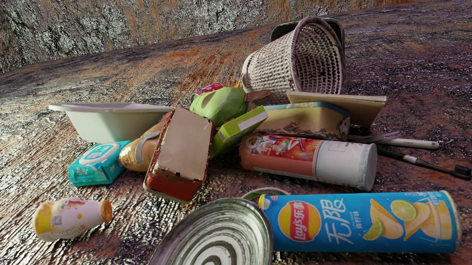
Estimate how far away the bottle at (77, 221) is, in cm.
52.1
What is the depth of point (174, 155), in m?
0.542
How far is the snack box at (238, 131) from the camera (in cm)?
63.1
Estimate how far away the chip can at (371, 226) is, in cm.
40.0
